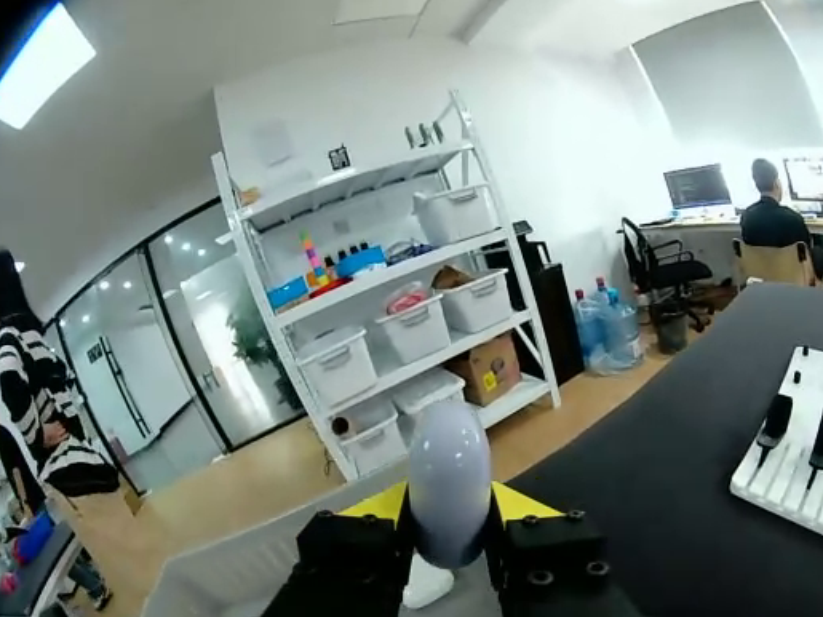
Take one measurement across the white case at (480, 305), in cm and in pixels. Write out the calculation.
Actual size ≈ 21.7 cm
Edge pixels: (472, 282), (488, 326)
Size in the image = √((488 - 472)² + (326 - 282)²) = 47 px
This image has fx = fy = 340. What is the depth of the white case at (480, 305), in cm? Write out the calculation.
Depth = focal length × actual size / size in the image = 340 × 21.7 / 47 = 157.0 cm
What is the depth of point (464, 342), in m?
1.512
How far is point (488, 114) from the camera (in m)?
1.804
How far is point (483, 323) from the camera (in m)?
1.533
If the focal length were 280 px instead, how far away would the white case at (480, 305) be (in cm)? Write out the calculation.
Depth = focal length × actual size / size in the image = 280 × 21.7 / 47 = 129.3 cm
